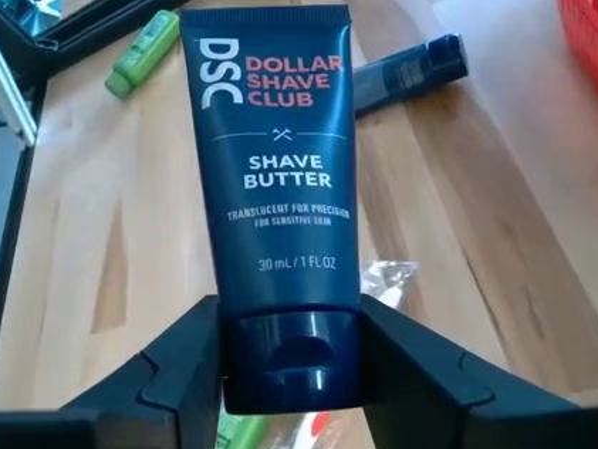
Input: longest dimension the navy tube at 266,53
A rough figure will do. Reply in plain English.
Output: Around 8 cm long.
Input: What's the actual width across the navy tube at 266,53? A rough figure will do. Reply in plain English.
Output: That'd be about 3 cm.
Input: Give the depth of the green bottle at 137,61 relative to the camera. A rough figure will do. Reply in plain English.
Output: Approximately 44 cm.
